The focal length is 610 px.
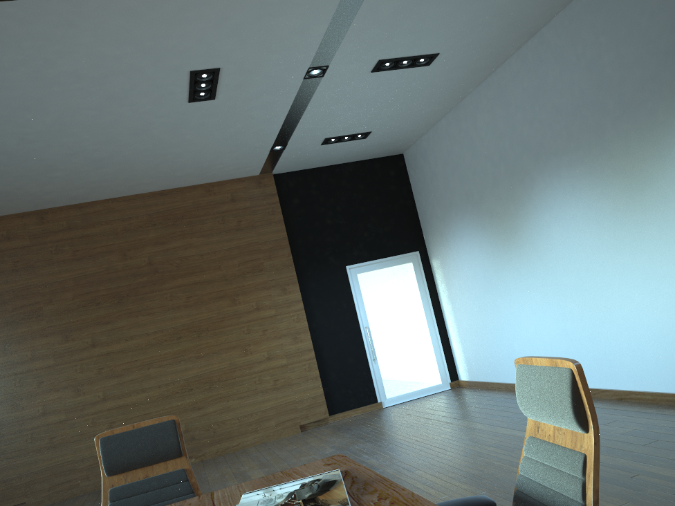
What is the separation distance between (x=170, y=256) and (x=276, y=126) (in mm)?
2545

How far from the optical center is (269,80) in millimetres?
5804

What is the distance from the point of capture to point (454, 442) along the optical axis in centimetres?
581

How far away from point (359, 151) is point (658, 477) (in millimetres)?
6224

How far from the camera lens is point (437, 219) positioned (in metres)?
9.00

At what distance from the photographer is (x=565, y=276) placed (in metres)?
6.45

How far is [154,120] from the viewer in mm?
6082

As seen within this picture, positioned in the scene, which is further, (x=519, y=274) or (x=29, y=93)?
(x=519, y=274)

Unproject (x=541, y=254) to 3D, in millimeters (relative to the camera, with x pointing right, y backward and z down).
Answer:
(2248, -6785, 21)

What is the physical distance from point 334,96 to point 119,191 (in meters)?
3.34

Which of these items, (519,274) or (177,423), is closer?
(177,423)

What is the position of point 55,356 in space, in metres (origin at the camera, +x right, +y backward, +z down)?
(-3.62, -7.79, 1.33)

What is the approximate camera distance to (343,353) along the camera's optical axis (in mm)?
8887

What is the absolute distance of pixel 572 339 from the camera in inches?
256

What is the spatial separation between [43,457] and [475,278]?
6017mm

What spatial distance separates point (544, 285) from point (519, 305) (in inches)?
24.1

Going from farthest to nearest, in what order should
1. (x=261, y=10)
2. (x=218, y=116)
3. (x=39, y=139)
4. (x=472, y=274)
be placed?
(x=472, y=274) > (x=218, y=116) > (x=39, y=139) > (x=261, y=10)

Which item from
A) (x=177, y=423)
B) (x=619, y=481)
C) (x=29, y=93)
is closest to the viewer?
(x=177, y=423)

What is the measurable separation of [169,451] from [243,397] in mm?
5561

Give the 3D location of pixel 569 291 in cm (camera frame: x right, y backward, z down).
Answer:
(244, -643, 40)

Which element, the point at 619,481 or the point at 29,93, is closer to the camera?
the point at 619,481

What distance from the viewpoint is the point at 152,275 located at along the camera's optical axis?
8.29 meters

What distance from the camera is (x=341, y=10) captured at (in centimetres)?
486
